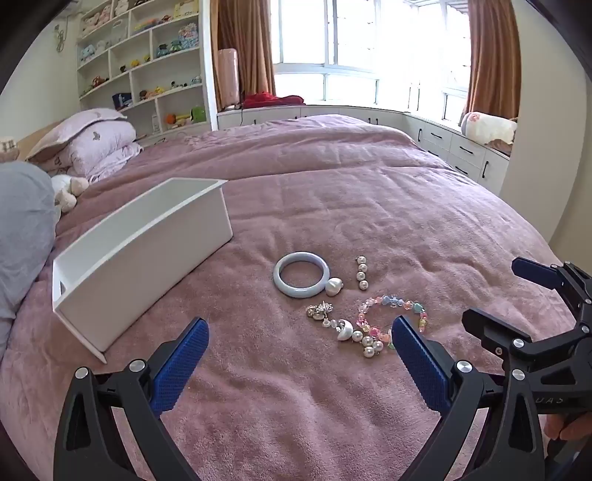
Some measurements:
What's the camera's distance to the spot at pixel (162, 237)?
Approx. 23.8 centimetres
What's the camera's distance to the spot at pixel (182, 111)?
Approx. 121.9 centimetres
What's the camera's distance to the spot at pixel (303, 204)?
Approx. 41.8 centimetres
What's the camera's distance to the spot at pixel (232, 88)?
Approx. 152.8 centimetres
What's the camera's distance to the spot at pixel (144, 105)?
Approx. 107.0 centimetres
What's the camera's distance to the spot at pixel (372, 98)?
Approx. 216.9 centimetres
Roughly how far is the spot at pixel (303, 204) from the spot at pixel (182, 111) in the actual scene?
Approx. 147.5 centimetres
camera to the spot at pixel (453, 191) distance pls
Approx. 45.6 centimetres
